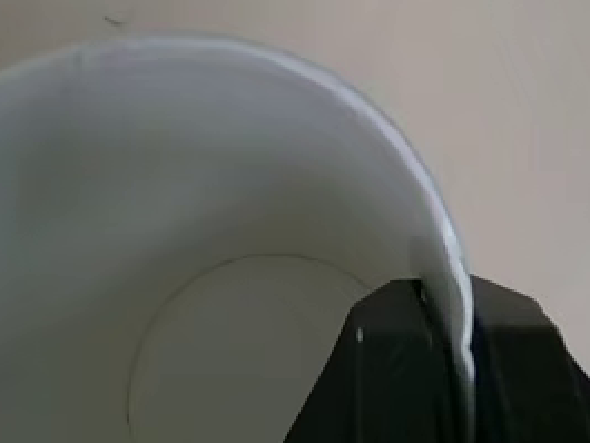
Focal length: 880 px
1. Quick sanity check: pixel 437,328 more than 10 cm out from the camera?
No
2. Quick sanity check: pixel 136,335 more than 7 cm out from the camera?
Yes
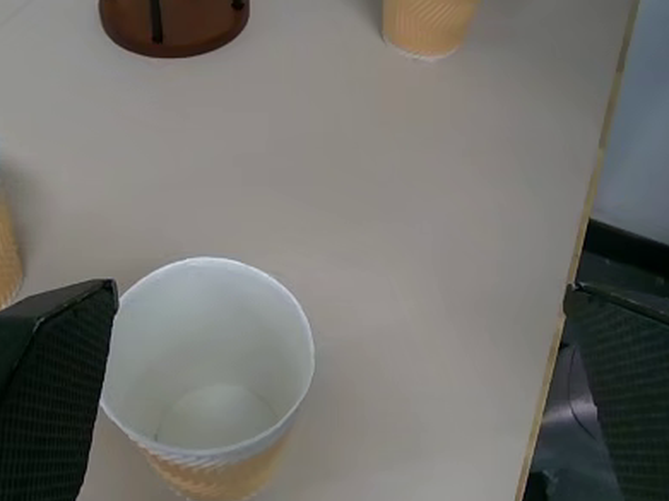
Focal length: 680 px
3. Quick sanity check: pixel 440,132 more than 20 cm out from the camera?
Yes
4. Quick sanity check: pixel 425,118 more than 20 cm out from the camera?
Yes
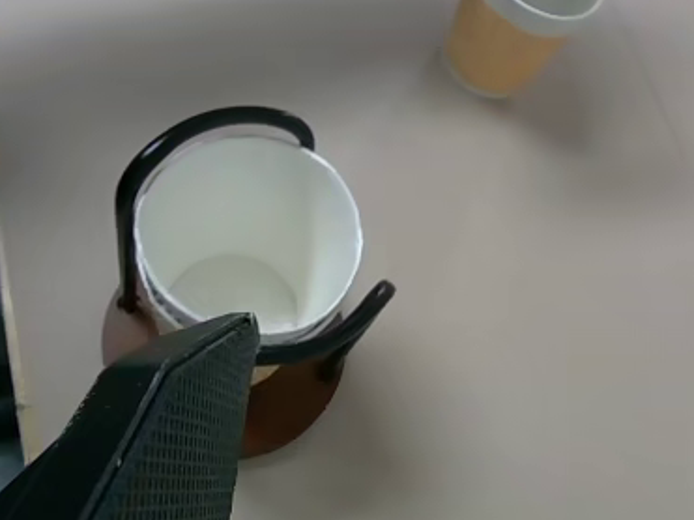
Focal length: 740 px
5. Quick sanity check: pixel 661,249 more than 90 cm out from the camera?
No
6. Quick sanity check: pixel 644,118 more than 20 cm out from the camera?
Yes
